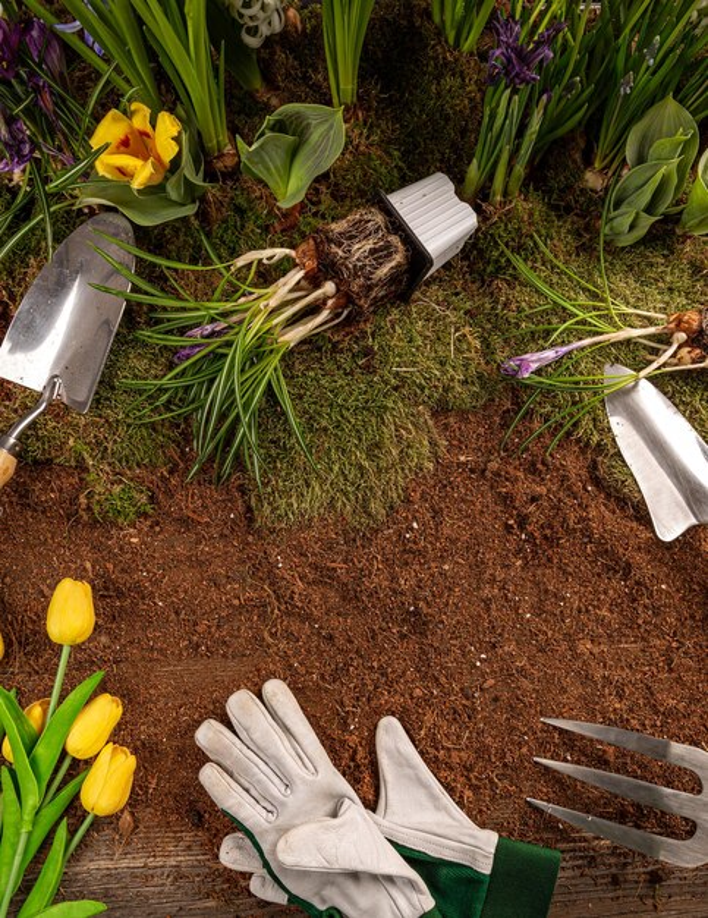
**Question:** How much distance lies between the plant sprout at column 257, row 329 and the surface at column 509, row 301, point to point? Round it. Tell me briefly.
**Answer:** That's roughly 21 cm.

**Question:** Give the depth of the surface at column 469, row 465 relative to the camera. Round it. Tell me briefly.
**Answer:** Maybe 83 cm.

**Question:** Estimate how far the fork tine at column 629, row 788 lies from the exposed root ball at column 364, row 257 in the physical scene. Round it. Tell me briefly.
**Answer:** My estimate is 46 cm.

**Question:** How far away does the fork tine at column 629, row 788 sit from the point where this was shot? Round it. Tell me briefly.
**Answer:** Its depth is about 79 cm.

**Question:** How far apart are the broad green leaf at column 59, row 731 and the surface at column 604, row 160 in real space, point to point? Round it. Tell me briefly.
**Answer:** My estimate is 62 cm.

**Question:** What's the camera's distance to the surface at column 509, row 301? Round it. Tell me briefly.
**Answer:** Roughly 82 cm from the viewpoint.

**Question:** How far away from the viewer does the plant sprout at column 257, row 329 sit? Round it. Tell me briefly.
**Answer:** Roughly 76 cm.

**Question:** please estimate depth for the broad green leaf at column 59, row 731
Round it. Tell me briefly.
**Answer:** 75 cm.

